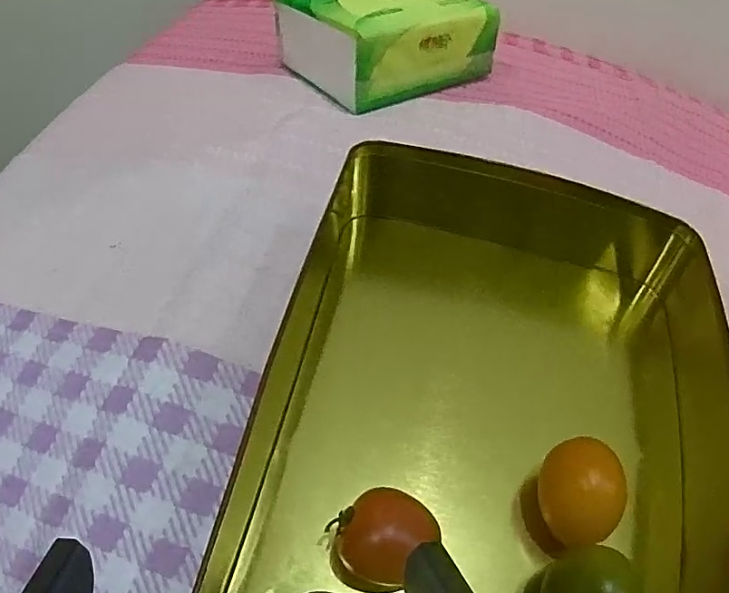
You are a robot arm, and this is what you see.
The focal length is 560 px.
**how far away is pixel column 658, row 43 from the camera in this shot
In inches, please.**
about 16.9 inches

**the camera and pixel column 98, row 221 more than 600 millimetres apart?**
no

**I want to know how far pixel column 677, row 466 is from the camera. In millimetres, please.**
about 212 millimetres

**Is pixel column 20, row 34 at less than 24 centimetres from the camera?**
no

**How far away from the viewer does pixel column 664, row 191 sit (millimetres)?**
about 341 millimetres

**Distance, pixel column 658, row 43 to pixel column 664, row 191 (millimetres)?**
about 199 millimetres

